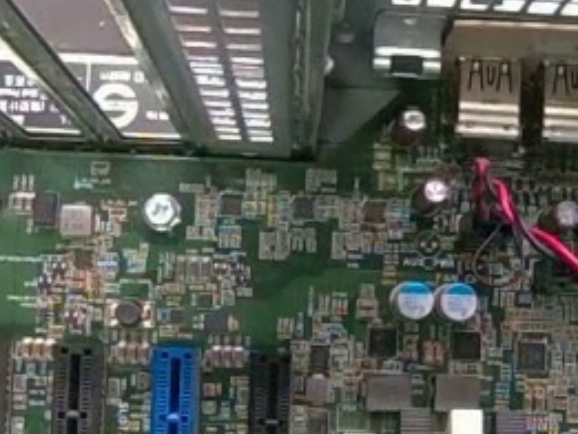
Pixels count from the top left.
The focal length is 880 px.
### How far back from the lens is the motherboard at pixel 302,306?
19.4cm

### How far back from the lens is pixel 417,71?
17.7cm

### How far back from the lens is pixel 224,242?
19.7cm

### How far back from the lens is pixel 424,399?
19.0cm

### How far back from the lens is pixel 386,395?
18.5cm

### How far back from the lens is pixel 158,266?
19.6cm

